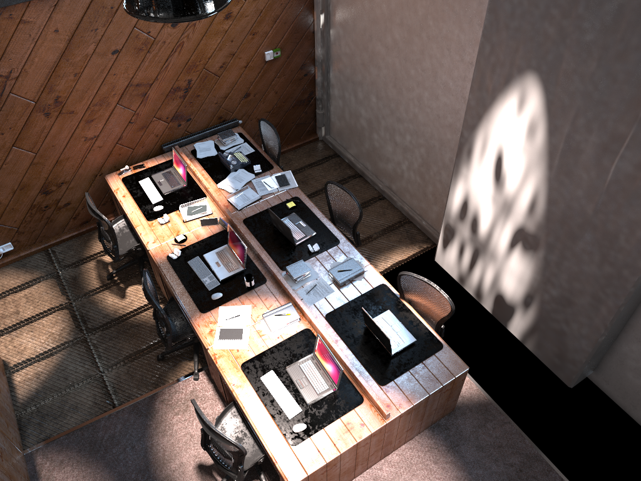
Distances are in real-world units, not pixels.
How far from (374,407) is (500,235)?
1.96 m

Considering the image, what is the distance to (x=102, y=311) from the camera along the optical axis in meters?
5.94

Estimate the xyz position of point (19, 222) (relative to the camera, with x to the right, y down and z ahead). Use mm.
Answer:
(-3374, -207, 6214)

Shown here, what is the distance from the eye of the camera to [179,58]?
19.9ft

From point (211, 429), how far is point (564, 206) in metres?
3.13

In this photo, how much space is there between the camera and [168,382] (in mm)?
5356

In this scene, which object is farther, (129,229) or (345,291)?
(129,229)

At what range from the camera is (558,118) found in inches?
157

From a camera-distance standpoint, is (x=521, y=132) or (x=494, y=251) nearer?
(x=521, y=132)

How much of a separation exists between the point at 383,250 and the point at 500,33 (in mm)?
2951

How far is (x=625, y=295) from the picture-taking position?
4142 millimetres

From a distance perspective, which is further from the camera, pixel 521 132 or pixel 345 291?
pixel 345 291

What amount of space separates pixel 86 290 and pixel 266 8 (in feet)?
12.3

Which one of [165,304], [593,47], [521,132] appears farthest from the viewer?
[165,304]

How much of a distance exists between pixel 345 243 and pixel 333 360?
1.50 metres

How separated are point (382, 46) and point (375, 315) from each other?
116 inches

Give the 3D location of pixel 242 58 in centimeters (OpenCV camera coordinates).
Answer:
(-91, -213, 651)

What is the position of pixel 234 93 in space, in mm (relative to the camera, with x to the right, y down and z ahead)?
(-1046, -1792, 6747)

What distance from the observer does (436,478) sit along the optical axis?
4692 millimetres

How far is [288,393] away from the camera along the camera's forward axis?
443 centimetres

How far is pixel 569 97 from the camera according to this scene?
3847 millimetres

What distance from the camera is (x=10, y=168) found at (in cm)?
578

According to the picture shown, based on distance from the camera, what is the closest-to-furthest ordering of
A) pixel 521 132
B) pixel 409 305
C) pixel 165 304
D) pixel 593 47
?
pixel 593 47 < pixel 521 132 < pixel 409 305 < pixel 165 304
